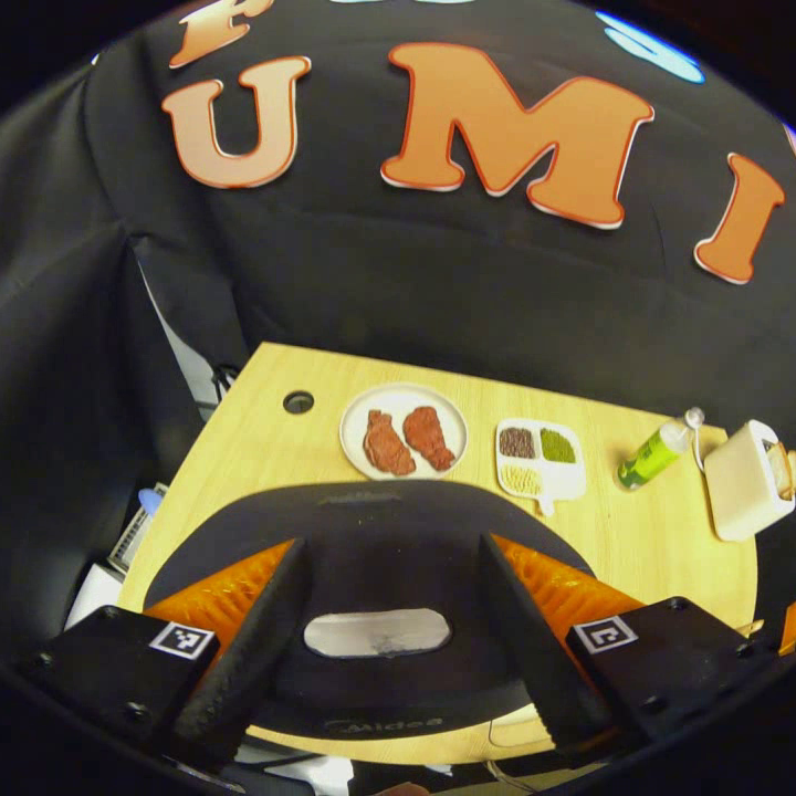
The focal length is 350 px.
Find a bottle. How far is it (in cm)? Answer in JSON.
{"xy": [674, 435], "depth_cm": 40.4}
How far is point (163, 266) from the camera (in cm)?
69.9
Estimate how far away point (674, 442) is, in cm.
40.2
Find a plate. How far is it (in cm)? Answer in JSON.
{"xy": [399, 396], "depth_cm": 63.8}
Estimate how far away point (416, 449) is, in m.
0.56
